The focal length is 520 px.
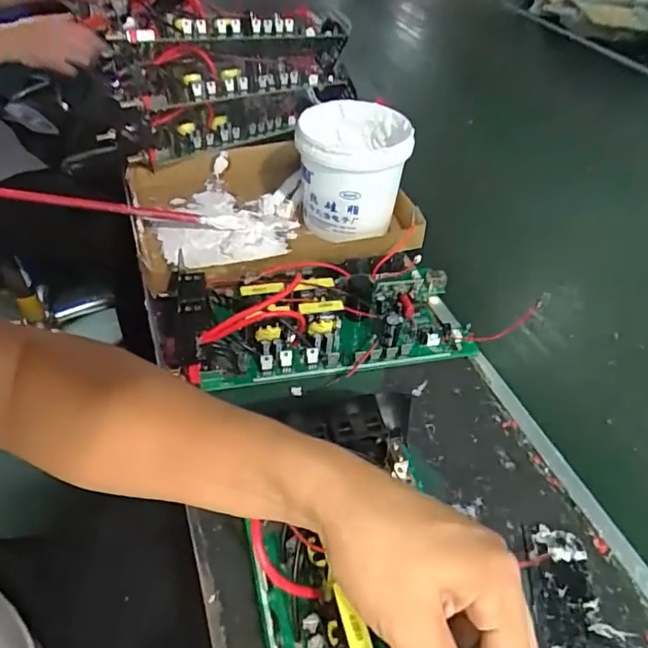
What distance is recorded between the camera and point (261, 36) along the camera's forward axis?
2.133 feet

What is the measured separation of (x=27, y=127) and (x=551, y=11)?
1.22 m

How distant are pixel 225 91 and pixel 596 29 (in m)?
0.95

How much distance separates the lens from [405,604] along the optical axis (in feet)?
0.70

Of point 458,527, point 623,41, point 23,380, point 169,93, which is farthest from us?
point 623,41

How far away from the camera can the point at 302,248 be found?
59.2cm

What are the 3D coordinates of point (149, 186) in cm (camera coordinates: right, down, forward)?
(-24.1, -18.9, 71.0)

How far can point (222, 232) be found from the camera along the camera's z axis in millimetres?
600

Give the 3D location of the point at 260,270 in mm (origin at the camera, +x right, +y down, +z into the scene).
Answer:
(-63, -54, 515)

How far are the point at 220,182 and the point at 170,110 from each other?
0.342 ft

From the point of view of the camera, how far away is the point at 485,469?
1.332ft

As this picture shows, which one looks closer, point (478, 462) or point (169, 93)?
point (478, 462)

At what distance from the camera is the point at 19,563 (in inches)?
19.24

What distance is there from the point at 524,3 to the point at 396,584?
1717 millimetres

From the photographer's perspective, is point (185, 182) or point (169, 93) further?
point (185, 182)

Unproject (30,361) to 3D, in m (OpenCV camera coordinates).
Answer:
(-0.179, 0.023, 0.314)

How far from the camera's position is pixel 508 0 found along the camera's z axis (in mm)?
1545

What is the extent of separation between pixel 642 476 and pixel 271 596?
468mm

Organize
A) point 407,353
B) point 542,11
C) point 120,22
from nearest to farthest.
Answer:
point 407,353, point 120,22, point 542,11

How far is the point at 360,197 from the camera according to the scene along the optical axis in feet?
1.80

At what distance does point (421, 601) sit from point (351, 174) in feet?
1.34

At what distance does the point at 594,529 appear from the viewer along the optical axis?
1.233 feet

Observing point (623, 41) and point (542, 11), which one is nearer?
point (623, 41)
